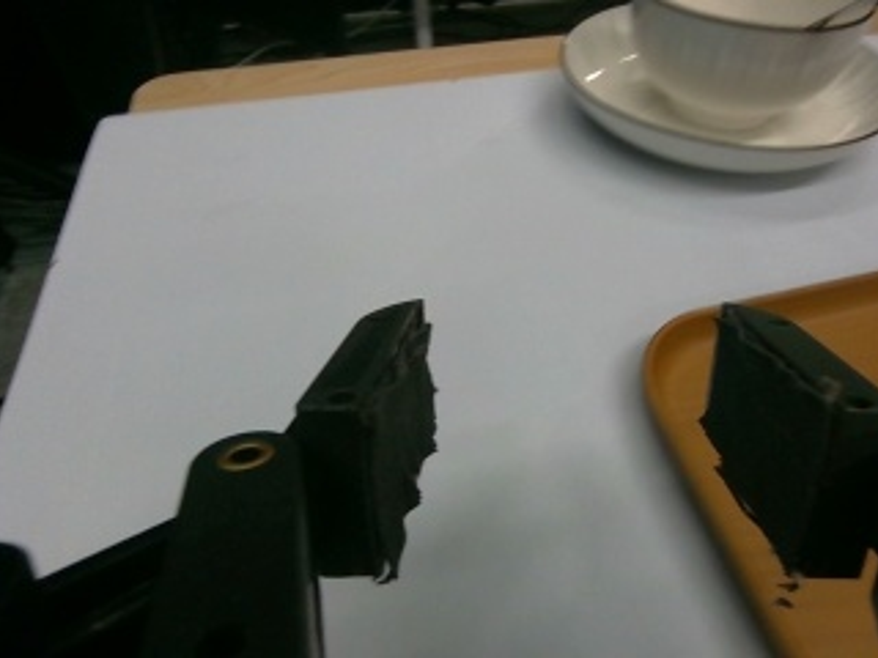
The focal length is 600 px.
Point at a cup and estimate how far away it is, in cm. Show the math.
Location: (739, 56)
Edge pixels: (643, 64), (846, 64)
Apparent size = 846 − 643 = 203 px
Actual size ≈ 9.3 cm
Distance from the camera = focal length × actual size ÷ apparent size = 600 × 9.3 ÷ 203 = 27.5 cm
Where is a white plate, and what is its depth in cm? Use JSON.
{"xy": [832, 124], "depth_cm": 32.3}
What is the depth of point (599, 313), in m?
0.238
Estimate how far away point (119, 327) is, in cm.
22.9
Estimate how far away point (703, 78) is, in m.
0.278
